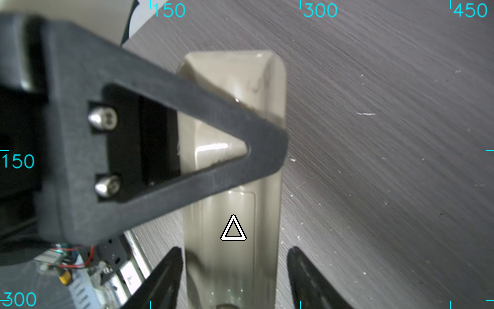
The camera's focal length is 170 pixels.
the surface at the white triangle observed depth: 75 mm
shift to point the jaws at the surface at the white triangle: 0 mm left, then 28 mm up
